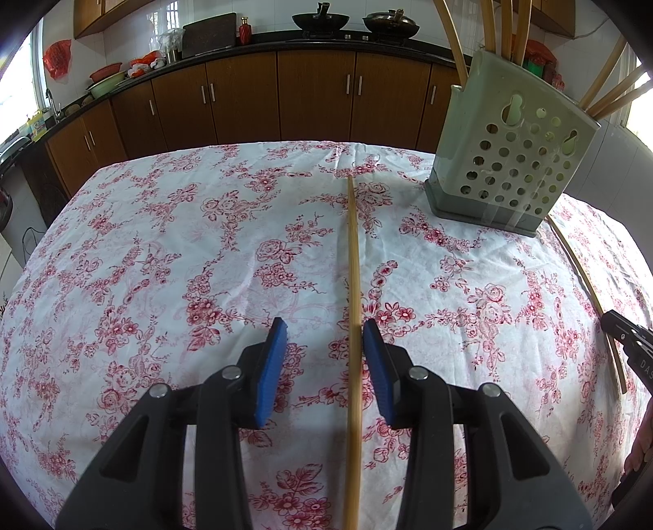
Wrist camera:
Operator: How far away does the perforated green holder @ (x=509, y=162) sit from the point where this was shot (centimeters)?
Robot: It's 14.3 cm away.
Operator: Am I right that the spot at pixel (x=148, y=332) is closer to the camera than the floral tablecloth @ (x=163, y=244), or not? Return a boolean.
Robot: true
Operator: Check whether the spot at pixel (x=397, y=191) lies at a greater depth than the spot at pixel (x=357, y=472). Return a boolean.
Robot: true
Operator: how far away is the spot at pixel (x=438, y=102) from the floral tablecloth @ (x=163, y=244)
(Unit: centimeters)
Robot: Somewhere around 139.7 cm.
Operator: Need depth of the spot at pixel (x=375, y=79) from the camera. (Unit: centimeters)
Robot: About 96.3 cm.
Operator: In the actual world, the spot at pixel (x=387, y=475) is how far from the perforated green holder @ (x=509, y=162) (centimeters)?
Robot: They're about 22.0 cm apart.
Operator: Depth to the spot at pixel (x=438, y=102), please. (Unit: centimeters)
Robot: The depth is 101.0 cm.
